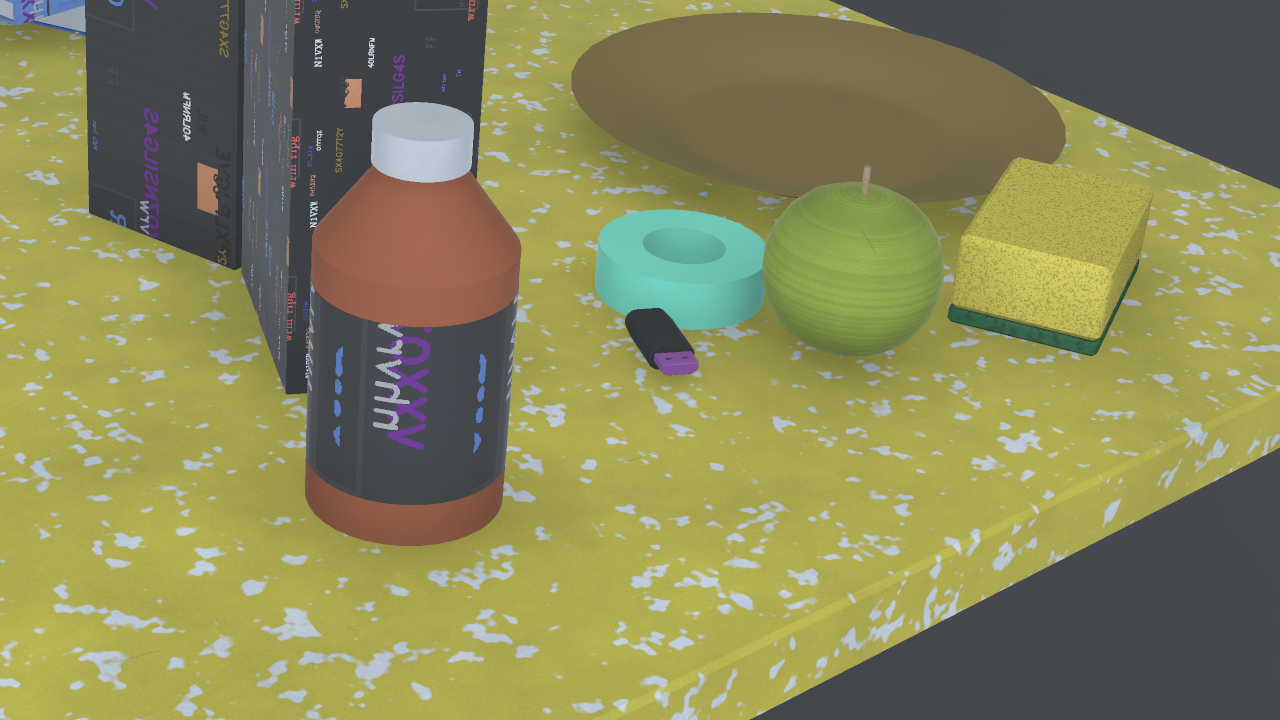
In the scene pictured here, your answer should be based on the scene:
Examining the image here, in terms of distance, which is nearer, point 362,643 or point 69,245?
point 362,643

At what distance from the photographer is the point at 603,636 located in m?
0.70

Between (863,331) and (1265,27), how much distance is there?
57.1 cm

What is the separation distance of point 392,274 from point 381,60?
0.328 ft

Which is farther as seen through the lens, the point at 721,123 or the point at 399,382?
the point at 721,123

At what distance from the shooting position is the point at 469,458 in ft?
2.39

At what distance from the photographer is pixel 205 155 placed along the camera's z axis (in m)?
0.88

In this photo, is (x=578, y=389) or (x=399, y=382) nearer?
(x=399, y=382)

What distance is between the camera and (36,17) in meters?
1.05

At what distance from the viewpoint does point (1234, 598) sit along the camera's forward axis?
4.726ft

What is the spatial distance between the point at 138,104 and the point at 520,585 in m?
0.28

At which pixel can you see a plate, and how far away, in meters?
(814, 105), 1.083 meters

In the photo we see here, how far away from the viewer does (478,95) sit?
77.9 cm

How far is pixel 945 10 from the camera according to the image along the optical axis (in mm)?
1485

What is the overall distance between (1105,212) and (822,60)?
0.23m

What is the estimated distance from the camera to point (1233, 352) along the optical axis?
0.91 metres

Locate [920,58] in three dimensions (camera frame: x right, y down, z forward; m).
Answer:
(0.132, -0.142, 1.118)

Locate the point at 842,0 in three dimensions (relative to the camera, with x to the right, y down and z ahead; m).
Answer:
(0.132, -0.235, 1.547)
